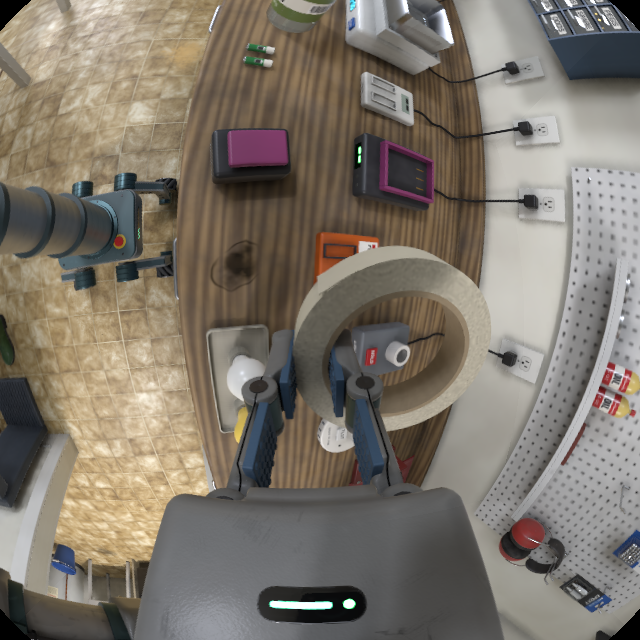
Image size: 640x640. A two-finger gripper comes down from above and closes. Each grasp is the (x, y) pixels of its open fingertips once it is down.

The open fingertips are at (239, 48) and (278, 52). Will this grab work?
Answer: Yes

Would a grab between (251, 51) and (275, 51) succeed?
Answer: No

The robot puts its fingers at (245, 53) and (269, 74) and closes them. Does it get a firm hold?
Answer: No

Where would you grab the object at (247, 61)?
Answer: [[238, 62], [275, 66]]

